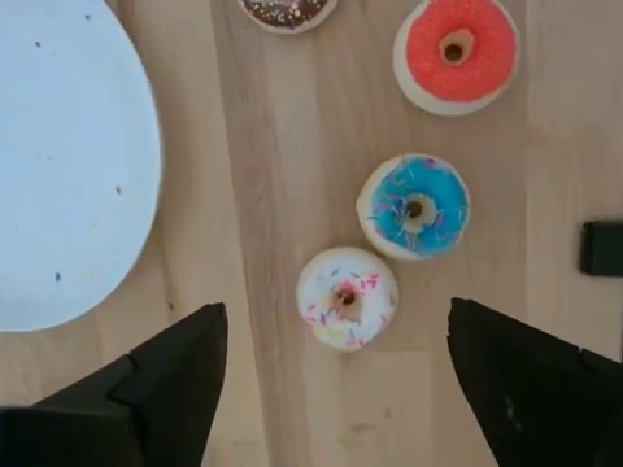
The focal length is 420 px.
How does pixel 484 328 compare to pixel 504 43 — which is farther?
pixel 504 43

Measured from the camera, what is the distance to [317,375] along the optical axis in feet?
0.758

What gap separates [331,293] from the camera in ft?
0.664

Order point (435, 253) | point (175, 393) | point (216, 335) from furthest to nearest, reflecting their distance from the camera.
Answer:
point (435, 253), point (216, 335), point (175, 393)

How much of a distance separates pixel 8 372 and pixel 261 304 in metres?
0.172

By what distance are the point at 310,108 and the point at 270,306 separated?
4.11 inches

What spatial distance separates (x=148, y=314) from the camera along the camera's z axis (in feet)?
0.766

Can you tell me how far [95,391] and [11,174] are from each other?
0.707 ft

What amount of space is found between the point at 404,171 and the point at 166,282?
13.9 cm

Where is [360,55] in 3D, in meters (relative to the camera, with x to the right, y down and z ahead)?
(0.022, -0.082, 0.195)

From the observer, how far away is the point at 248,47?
199 millimetres

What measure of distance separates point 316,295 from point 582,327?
0.133 meters

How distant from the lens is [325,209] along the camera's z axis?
0.693 feet

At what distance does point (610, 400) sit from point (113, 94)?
223 mm

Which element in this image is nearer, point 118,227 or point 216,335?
point 216,335

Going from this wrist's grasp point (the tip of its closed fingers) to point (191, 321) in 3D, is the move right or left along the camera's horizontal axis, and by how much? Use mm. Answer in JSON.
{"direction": "left", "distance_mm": 32}

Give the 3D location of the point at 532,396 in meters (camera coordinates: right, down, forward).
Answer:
(0.038, 0.028, 0.074)

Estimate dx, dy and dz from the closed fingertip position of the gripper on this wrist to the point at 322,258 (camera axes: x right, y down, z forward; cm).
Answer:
(-0.1, -0.8, 9.5)

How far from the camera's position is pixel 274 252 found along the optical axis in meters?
0.219

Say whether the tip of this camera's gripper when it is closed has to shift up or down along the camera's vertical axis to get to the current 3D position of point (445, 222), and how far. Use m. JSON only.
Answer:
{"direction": "up", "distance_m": 0.025}

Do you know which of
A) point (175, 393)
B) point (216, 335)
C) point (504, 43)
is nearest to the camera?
point (175, 393)

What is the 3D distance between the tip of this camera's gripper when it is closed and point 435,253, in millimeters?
96

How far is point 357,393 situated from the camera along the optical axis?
9.08 inches

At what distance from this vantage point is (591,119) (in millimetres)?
191

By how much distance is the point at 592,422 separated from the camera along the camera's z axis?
0.061 metres

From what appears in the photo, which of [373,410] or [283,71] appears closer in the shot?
[283,71]

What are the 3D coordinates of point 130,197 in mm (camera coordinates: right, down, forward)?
(-94, -18, 214)
